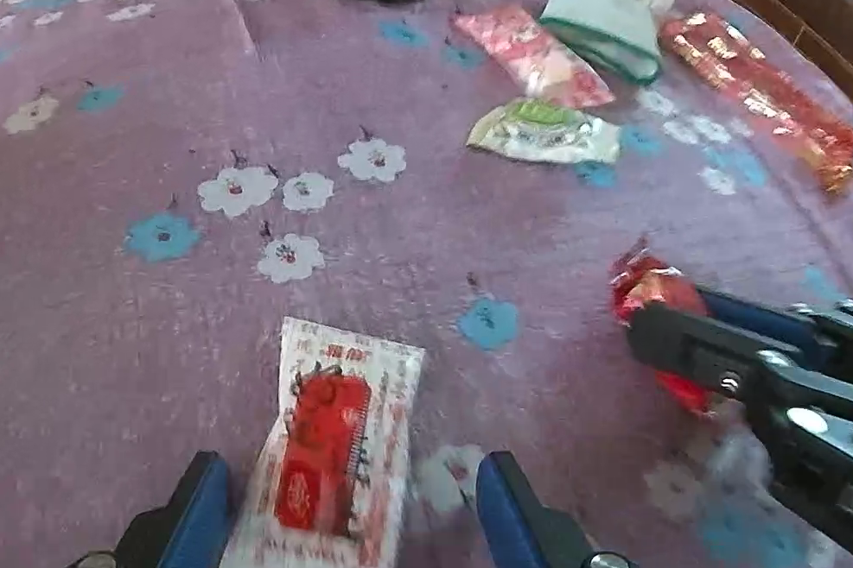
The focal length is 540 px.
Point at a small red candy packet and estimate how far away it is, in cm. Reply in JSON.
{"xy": [314, 543], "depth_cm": 11.8}
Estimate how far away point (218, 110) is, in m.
0.20
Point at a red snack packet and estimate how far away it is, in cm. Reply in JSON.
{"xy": [712, 48], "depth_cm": 27.5}
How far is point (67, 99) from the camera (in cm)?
19.7
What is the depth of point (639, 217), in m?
0.19
